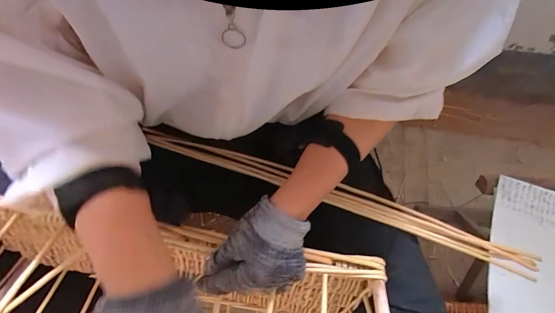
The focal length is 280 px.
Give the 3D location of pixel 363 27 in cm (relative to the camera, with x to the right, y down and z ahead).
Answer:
(7.0, -10.5, 23.1)

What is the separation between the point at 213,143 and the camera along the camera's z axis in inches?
16.17

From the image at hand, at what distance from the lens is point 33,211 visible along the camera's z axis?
0.930ft

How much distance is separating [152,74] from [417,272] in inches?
14.67

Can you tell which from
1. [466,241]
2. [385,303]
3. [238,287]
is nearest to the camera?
[238,287]

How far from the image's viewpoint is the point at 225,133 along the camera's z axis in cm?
33.3

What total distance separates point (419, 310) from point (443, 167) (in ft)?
2.070

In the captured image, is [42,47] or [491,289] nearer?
[42,47]

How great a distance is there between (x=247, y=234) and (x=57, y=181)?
166mm

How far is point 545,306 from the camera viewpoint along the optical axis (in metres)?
0.438

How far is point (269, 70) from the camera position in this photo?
0.870 feet

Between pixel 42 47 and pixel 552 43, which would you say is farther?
pixel 552 43

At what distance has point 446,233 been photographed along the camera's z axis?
369 millimetres

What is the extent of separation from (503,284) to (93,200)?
1.881ft

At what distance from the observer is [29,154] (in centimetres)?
22.7

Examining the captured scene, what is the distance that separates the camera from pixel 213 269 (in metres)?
0.298

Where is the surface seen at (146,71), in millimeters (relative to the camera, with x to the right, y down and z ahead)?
(-122, -78, 263)

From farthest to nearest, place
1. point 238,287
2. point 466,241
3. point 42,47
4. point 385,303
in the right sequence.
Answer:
1. point 466,241
2. point 385,303
3. point 238,287
4. point 42,47

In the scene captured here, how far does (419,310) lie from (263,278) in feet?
0.629

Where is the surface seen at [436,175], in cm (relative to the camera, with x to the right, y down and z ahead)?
(46.3, 5.6, 82.5)

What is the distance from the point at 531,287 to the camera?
0.449 metres

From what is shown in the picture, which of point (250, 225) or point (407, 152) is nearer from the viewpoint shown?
point (250, 225)

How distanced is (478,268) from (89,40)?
2.594 ft
